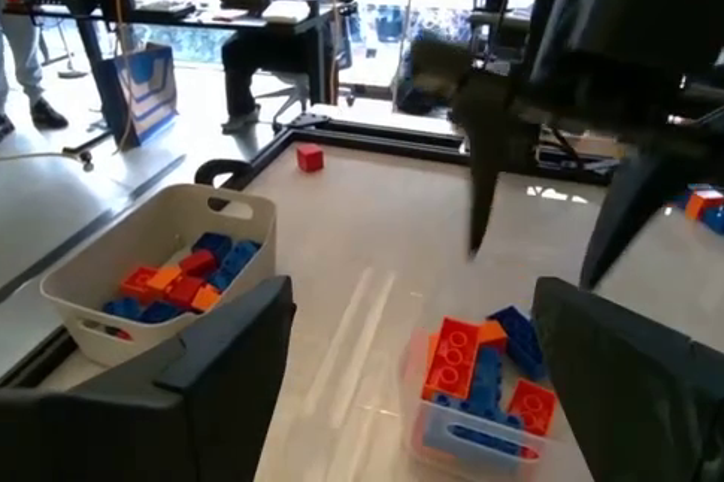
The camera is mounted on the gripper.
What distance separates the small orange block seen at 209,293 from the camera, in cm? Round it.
45 centimeters
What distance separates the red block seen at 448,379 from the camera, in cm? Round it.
36 centimeters
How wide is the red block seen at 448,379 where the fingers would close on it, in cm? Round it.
3 centimeters
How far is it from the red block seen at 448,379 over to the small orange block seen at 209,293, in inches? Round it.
9 inches
